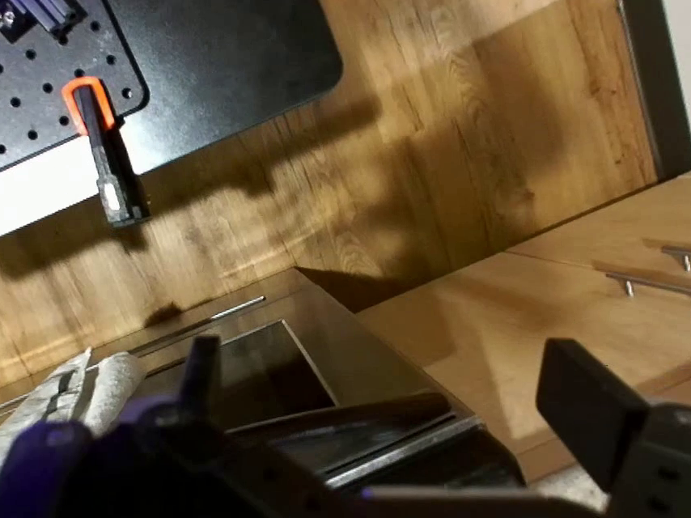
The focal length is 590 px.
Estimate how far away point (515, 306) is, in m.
0.986
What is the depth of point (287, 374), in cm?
69.2
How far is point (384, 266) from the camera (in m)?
1.412
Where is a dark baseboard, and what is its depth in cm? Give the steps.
Location: (656, 90)
Endpoints: (638, 91), (679, 82)
Span in the image = √((679 - 638)² + (91 - 82)²) = 42 px
Actual span ≈ 10.3 cm
Depth = focal length × actual span / span in the image = 590 × 10.3 / 42 = 144.7 cm
